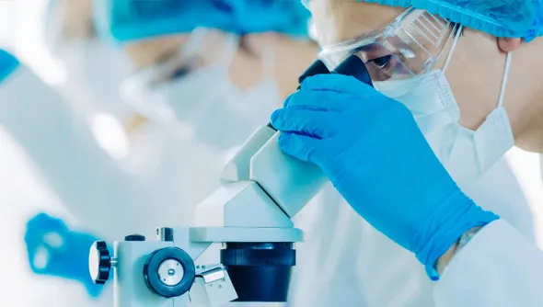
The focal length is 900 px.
To fit around the white face mask at 208,100, the fingers should spread 16 centimetres.
Ranking the white face mask at 208,100 and the mask ear loop at 504,79 by depth, the farther comes out as the white face mask.
distance from the safety goggles at 398,47 to the mask ear loop at 504,79 is roughly 10 centimetres
From the viewpoint of this photo, the safety goggles at 398,47 is 72 centimetres away.
